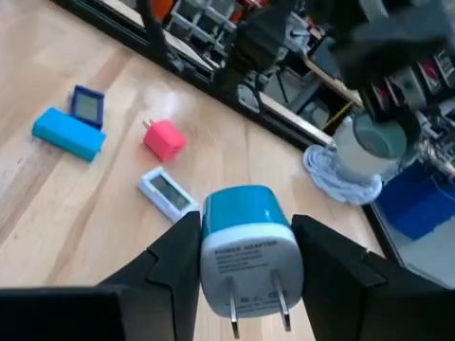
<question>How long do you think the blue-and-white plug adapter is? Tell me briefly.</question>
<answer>Around 42 mm long.</answer>
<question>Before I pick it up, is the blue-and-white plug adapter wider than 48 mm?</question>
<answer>no</answer>
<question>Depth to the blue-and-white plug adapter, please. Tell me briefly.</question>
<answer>Roughly 82 mm from the viewpoint.</answer>
